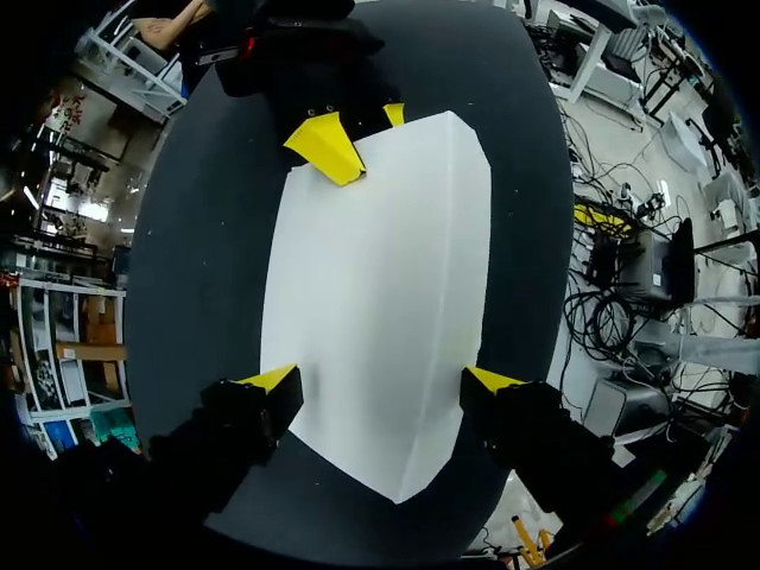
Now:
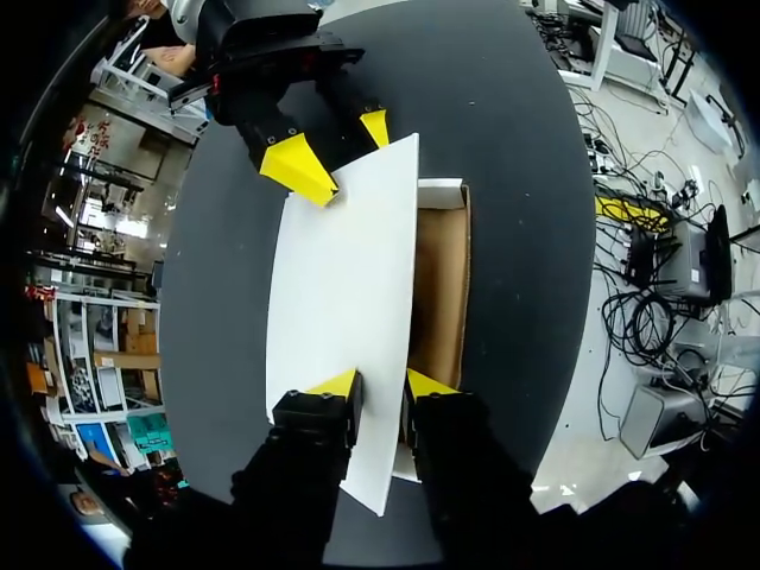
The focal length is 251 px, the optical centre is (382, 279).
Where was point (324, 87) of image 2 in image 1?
[347, 72]
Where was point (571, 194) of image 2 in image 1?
[554, 194]
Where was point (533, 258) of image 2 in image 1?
[519, 247]
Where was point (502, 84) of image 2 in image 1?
[498, 90]
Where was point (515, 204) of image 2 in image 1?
[505, 199]
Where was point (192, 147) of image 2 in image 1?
[161, 127]
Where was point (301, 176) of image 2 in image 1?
[331, 153]
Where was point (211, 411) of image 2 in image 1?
[189, 401]
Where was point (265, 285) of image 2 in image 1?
[252, 266]
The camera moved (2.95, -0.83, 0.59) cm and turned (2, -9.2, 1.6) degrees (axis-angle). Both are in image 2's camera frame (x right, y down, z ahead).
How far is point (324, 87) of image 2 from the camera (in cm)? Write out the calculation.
Same point in image 1: (347, 72)
Lens distortion: too large to triangulate
Depth ≈ 11.7 cm
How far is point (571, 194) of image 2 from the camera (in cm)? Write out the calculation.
Same point in image 1: (554, 194)
Lens distortion: too large to triangulate
Depth ≈ 14.2 cm
